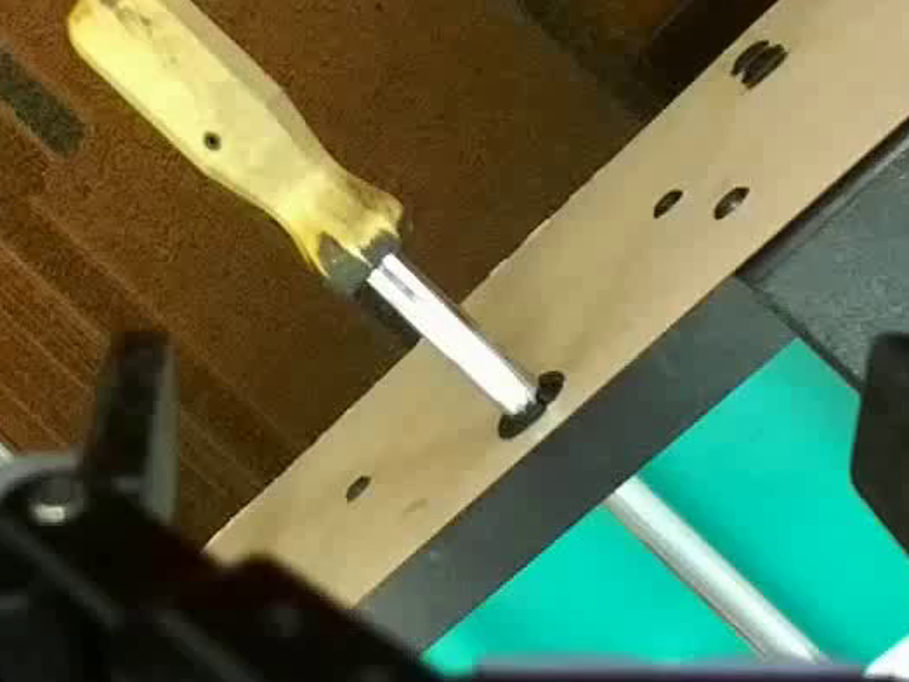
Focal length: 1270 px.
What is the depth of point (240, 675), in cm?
8.6
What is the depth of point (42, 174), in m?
1.412
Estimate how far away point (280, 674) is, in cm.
8.7
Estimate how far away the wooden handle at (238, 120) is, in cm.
40.8
